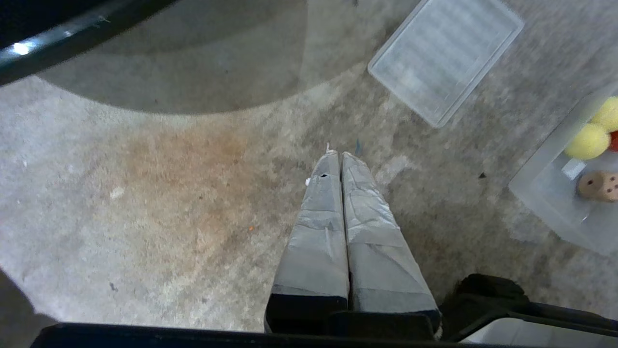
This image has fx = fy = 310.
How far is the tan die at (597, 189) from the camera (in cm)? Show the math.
Physical span ≈ 5.4 cm
Opposite edges: (597, 170), (597, 200)
Apparent span = 200 - 170 = 30 px
Depth = focal length × physical span / apparent span = 310 × 5.4 / 30 = 55.8 cm
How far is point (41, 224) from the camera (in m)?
0.570
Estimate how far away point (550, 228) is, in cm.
60.1
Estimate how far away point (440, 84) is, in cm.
59.9
